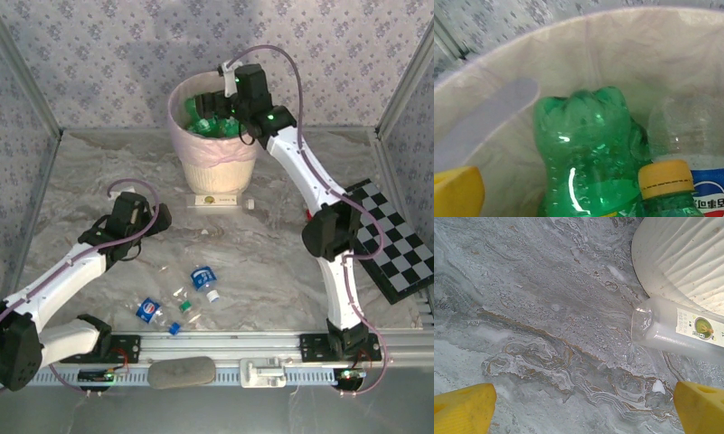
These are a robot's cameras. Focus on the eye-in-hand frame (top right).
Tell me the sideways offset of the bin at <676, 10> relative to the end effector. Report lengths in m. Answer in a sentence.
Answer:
The TCP must translate sideways to align with the bin at <676, 10>, by 0.035 m to the right.
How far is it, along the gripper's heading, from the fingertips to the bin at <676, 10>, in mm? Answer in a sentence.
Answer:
The approach-axis offset between the TCP and the bin at <676, 10> is 105 mm.
